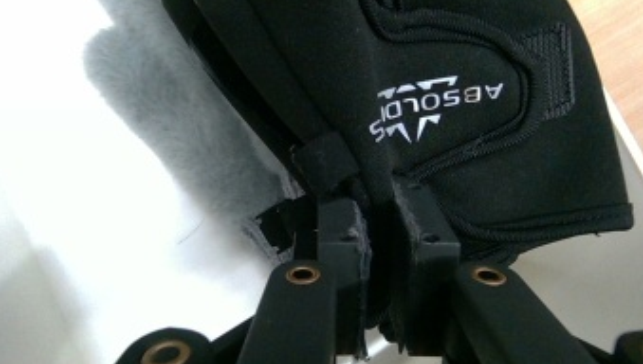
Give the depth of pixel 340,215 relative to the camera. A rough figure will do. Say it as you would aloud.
Nine centimetres.
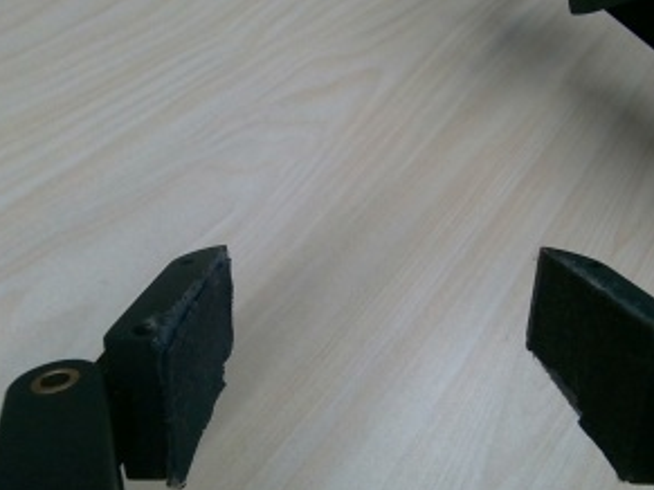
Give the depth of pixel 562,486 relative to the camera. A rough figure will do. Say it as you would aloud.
Twenty-one centimetres.
